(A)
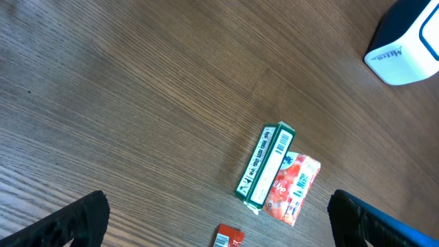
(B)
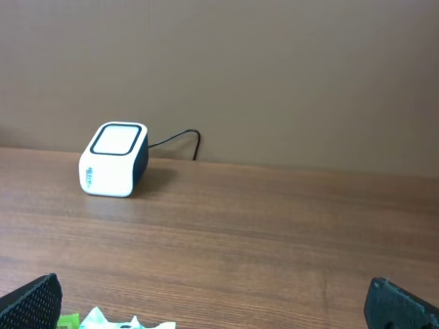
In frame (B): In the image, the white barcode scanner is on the left.
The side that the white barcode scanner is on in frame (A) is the right.
